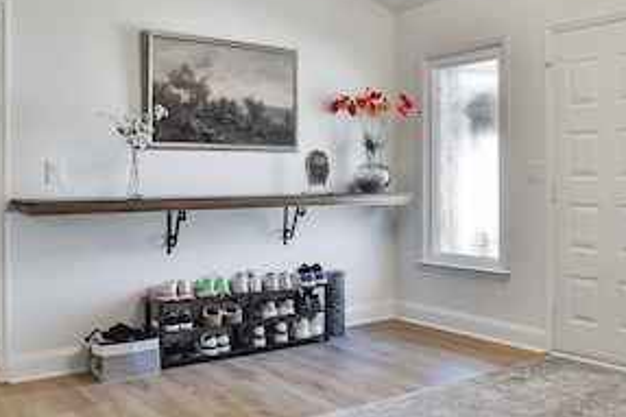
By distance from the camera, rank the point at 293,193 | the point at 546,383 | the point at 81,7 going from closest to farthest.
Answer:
the point at 546,383
the point at 81,7
the point at 293,193

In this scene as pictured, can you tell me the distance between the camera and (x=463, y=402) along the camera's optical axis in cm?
338

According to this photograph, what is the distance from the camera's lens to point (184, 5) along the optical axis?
458 cm

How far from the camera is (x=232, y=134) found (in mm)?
4780

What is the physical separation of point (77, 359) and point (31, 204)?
1.01 meters

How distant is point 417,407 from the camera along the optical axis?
3.37m

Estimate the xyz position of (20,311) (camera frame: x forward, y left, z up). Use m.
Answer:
(4.22, 1.57, -0.56)

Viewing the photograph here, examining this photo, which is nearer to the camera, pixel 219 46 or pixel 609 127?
pixel 609 127

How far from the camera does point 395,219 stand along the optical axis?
550 cm

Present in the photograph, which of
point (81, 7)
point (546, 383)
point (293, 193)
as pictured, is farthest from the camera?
point (293, 193)

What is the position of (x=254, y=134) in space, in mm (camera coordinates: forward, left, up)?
(4858, 371, 507)

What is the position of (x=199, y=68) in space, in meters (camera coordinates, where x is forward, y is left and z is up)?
(4.63, 0.69, 0.90)

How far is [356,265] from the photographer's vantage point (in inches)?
212

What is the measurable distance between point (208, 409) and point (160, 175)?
1603 mm

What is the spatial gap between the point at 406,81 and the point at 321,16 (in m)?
0.81

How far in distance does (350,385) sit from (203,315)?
1149 millimetres

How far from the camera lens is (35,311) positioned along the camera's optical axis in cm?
426

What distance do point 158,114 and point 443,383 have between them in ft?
7.55

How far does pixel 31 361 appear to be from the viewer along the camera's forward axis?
4.24 metres

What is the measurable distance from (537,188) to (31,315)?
3058mm

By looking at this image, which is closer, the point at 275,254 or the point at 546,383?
the point at 546,383

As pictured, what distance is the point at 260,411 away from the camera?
3.49 metres
